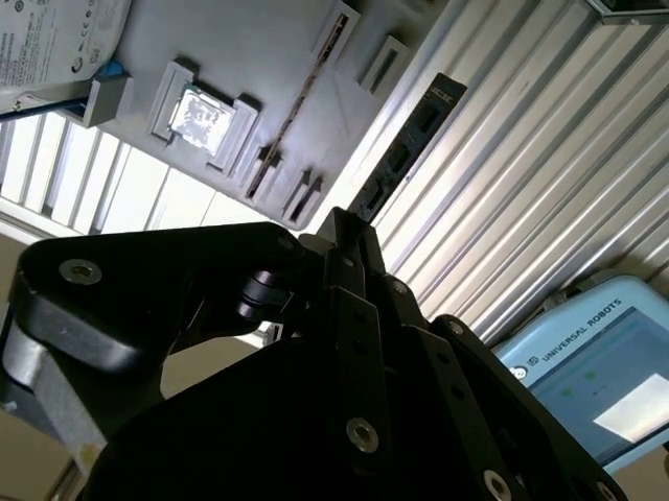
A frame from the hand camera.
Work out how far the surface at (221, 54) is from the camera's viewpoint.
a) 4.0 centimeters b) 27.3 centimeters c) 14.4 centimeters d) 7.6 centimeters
b
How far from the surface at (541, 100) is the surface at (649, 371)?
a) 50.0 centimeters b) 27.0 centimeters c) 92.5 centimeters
b
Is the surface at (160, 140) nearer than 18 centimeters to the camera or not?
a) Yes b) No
b
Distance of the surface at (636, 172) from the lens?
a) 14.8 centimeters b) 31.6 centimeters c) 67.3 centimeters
b
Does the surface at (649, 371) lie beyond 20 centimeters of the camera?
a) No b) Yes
b
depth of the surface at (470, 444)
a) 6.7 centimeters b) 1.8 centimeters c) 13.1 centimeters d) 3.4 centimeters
a
